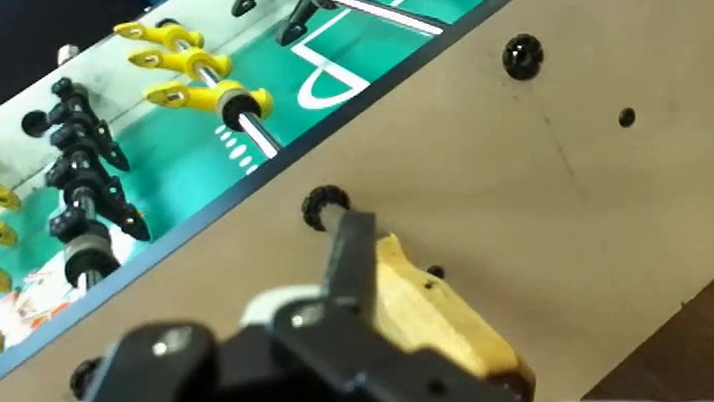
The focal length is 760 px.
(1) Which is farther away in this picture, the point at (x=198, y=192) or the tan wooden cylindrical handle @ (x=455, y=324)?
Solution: The point at (x=198, y=192)
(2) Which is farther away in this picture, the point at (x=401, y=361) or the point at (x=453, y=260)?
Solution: The point at (x=453, y=260)
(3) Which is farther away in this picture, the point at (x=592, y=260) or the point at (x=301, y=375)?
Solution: The point at (x=592, y=260)
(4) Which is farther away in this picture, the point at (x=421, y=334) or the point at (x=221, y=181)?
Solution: The point at (x=221, y=181)
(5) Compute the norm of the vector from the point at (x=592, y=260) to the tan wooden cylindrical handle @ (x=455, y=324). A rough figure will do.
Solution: Around 10 inches
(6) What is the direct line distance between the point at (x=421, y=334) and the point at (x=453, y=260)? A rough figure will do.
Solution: Around 8 inches
